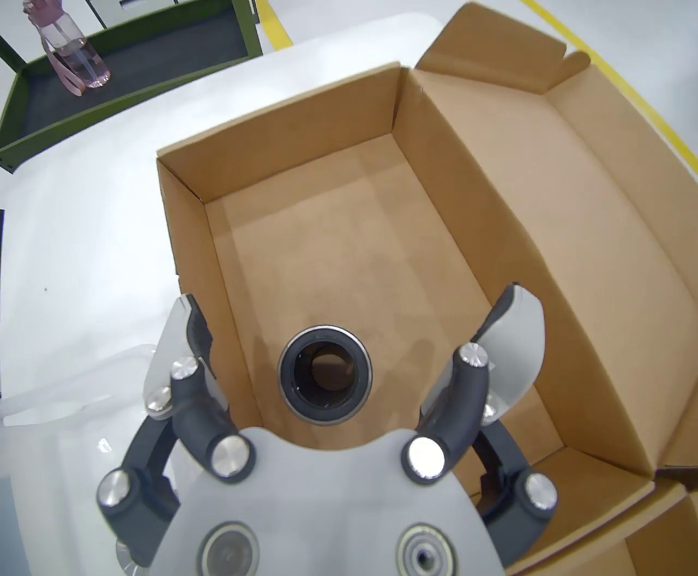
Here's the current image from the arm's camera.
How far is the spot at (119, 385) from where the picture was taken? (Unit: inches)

About 8.4 inches

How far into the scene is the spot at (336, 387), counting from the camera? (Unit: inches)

About 7.7 inches

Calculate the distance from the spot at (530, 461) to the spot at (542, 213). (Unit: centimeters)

About 17.3 centimeters

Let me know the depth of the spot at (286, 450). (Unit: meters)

About 0.058 meters

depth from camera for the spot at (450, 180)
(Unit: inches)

About 7.9 inches

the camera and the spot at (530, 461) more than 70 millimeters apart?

Yes

